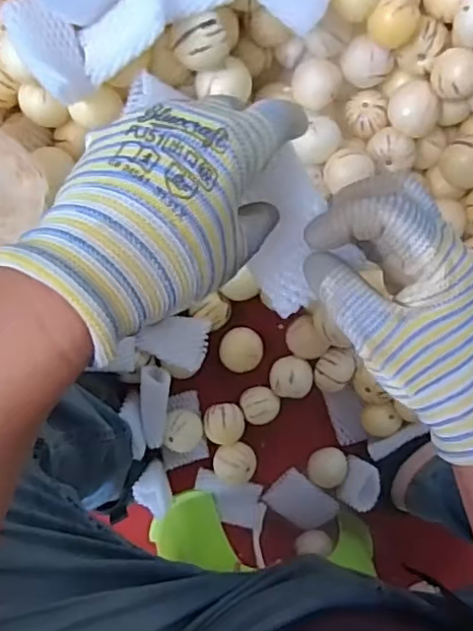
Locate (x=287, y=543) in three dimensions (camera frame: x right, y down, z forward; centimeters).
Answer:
(6.7, 29.6, 77.7)

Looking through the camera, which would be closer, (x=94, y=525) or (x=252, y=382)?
(x=94, y=525)

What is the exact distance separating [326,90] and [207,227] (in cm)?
45.0

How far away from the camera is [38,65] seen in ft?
1.69

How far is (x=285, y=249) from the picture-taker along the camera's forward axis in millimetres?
326

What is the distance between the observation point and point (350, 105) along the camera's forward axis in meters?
0.67

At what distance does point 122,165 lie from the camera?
243 mm

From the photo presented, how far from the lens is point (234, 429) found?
715mm

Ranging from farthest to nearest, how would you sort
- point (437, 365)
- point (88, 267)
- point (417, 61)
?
point (417, 61), point (437, 365), point (88, 267)

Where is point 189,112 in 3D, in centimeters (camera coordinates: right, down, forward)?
(-1.9, -8.2, 25.2)

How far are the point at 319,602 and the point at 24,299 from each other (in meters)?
0.29

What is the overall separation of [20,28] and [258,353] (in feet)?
1.33

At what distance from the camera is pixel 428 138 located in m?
0.66

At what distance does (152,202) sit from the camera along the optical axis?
0.763 ft

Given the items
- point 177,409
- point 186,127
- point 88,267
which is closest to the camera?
point 88,267

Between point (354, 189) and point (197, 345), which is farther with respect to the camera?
point (197, 345)

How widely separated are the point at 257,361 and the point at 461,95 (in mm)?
357

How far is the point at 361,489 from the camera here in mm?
699

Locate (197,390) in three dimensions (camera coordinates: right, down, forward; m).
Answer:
(-0.048, 0.092, 0.743)

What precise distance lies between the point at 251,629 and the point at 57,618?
0.12 meters

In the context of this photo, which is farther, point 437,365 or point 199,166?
point 437,365

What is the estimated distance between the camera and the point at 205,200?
0.24 meters

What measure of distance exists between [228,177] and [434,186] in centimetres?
51.1
